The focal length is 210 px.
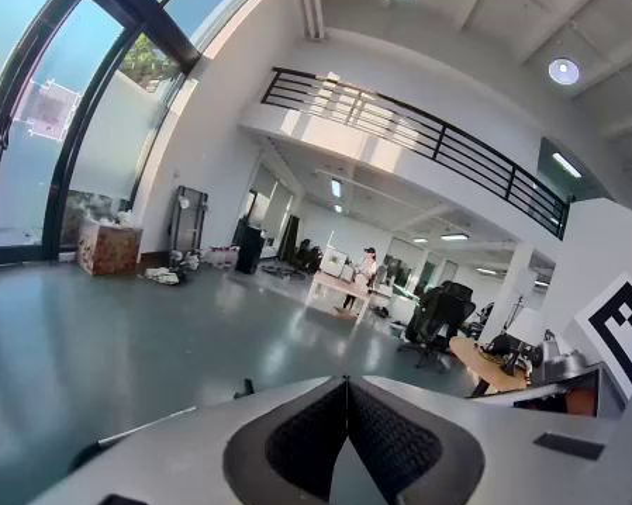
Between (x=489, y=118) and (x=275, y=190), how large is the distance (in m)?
5.325

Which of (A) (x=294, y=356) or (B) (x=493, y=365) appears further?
(A) (x=294, y=356)

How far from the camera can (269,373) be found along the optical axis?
54.46 inches

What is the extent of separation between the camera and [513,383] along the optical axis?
2.130 ft

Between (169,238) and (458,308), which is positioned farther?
(169,238)

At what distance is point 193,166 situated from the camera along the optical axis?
2.782 metres

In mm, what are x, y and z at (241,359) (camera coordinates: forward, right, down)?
(1441, -565, 773)

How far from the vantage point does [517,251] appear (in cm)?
271.6

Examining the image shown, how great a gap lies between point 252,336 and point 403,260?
460.5 centimetres

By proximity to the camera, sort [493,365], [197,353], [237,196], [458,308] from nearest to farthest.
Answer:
[493,365] < [197,353] < [458,308] < [237,196]

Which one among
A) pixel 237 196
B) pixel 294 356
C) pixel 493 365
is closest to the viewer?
pixel 493 365

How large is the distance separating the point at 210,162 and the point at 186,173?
1.642ft

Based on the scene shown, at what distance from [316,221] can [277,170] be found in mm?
1721

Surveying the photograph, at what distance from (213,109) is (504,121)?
4.776m

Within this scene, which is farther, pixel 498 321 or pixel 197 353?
pixel 498 321

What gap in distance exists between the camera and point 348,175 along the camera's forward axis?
431.9 centimetres

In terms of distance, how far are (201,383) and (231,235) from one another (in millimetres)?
3788

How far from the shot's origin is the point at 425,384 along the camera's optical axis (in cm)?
175.7

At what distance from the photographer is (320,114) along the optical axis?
3.231 m

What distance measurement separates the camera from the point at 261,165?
5.080 meters

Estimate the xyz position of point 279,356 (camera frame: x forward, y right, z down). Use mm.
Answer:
(1643, -317, 850)

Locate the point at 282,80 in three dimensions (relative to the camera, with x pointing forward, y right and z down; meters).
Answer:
(3.288, -0.670, -3.029)

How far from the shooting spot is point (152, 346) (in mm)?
1183
